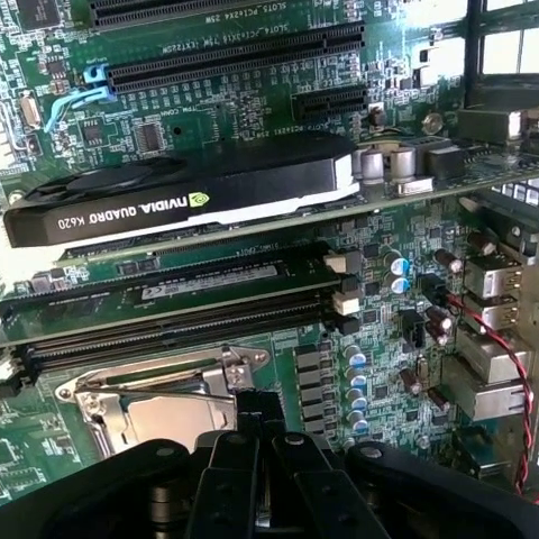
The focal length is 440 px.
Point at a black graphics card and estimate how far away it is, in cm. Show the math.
Location: (229, 182)
Edge pixels: (4, 216), (351, 164)
Apparent size = √((351 - 4)² + (216 - 164)²) = 351 px
True size ≈ 8.6 cm
Depth = focal length · true size / apparent size = 440 · 8.6 / 351 = 10.8 cm
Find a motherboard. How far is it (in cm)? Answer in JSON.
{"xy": [0, 100], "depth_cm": 15.5}
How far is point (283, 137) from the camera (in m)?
0.153
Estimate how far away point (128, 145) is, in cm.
16.6
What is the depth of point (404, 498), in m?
0.090
